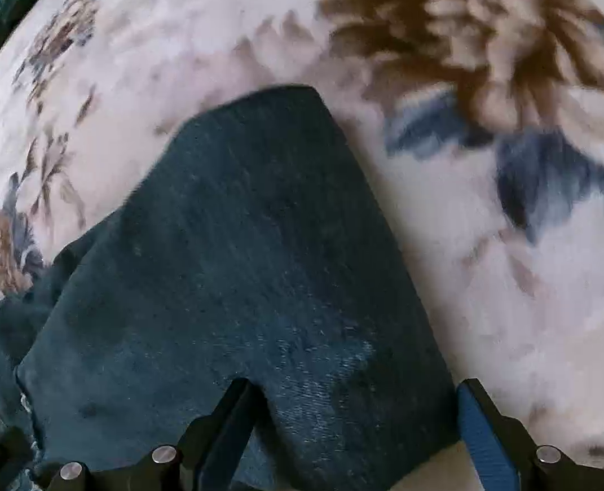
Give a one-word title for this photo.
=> Laundry
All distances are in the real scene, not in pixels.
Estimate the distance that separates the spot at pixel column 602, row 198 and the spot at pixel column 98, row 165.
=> Somewhere around 25.1 centimetres.
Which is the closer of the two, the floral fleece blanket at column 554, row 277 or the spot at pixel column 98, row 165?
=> Closer: the floral fleece blanket at column 554, row 277
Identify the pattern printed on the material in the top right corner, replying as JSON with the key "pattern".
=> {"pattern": "floral"}
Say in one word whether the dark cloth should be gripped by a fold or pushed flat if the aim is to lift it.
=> Gripped
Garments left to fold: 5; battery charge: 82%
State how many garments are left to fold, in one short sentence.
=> There are 5 garments left to fold.
